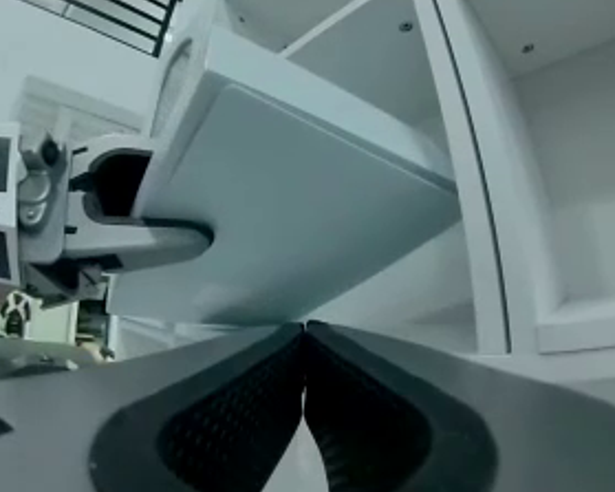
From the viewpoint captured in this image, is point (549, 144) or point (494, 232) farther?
point (549, 144)

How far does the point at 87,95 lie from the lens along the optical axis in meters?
1.55

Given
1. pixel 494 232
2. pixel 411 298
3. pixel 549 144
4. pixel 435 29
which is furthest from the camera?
pixel 411 298

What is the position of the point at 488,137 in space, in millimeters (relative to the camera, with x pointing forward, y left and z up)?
(177, -109, 60)

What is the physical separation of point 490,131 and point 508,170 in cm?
2.7

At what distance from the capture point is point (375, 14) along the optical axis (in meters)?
0.27

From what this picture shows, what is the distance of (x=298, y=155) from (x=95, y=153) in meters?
0.17

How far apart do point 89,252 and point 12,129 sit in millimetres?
101

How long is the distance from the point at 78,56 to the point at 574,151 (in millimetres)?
2232

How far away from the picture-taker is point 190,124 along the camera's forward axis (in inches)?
6.24

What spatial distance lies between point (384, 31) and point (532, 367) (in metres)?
0.32

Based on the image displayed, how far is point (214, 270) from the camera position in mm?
298

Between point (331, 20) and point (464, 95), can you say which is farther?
point (331, 20)

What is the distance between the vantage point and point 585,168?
30.5 cm

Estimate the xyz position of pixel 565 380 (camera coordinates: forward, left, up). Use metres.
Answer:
(0.141, -0.122, -0.072)

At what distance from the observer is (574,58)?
0.986 ft

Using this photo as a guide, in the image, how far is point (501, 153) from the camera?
0.17 metres

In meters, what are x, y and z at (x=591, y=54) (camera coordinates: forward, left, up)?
(0.285, -0.353, 0.209)

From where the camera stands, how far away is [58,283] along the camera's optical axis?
0.693ft

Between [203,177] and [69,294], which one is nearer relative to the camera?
[203,177]

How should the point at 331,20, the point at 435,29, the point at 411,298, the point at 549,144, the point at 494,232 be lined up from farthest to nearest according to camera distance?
the point at 411,298 > the point at 549,144 > the point at 331,20 > the point at 435,29 > the point at 494,232

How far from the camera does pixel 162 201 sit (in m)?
0.21

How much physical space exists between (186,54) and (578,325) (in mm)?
775
